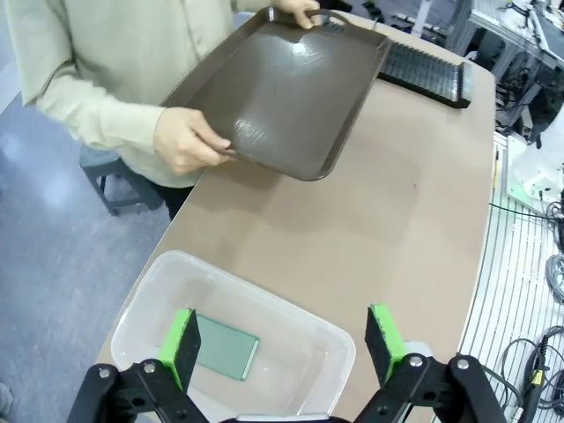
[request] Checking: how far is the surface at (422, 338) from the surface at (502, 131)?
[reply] 77.1 inches
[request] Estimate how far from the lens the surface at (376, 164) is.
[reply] 25.4 inches
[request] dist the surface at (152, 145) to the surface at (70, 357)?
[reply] 57.0 inches
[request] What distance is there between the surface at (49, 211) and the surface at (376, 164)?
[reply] 72.0 inches
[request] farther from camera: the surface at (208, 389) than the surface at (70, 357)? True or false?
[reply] false
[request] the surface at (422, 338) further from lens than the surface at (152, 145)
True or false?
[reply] true
